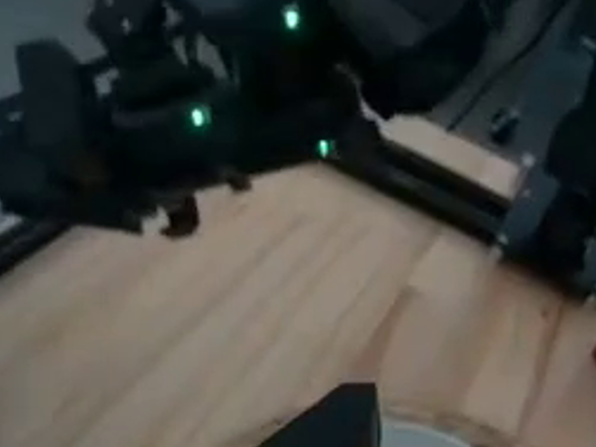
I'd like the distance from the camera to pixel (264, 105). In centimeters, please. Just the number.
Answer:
40
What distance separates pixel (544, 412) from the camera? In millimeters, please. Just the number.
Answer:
600
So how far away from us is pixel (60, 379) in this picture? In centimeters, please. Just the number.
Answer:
53
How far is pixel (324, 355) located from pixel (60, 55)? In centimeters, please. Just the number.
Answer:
32
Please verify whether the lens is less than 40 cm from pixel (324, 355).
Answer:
No.
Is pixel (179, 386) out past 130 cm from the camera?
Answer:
No.
